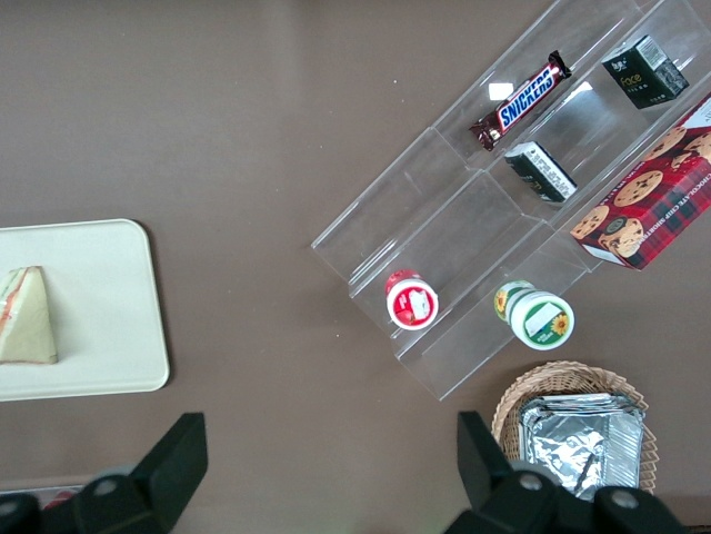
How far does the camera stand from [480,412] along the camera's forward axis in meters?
0.67

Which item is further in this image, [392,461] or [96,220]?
[392,461]

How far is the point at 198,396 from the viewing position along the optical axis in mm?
664

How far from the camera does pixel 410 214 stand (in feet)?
2.00

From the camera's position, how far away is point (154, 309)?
0.64 m

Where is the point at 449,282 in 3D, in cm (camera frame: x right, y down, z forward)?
(12.3, 2.6, 62.2)

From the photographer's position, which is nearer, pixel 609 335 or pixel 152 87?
pixel 152 87

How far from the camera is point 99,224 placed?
2.030 ft

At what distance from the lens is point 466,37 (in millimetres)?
565

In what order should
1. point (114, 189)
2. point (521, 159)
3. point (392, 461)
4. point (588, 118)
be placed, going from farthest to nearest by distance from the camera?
point (392, 461), point (114, 189), point (588, 118), point (521, 159)

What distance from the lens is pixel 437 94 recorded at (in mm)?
578

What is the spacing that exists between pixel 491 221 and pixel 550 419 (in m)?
0.28

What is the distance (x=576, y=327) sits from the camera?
62.7cm

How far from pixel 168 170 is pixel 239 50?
0.19m

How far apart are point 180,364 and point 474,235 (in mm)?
469

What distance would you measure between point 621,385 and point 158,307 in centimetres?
65.2

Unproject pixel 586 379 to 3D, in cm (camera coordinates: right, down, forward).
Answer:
(31.6, 16.4, 62.6)

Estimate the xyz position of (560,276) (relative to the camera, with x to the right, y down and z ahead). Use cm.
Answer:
(24.8, 1.6, 55.4)

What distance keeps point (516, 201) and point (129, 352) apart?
596mm

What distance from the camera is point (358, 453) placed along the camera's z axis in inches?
26.42

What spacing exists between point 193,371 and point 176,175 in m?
0.29

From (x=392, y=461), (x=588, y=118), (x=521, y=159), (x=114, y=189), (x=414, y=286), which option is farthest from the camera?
(x=392, y=461)

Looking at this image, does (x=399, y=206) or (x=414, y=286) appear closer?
(x=414, y=286)
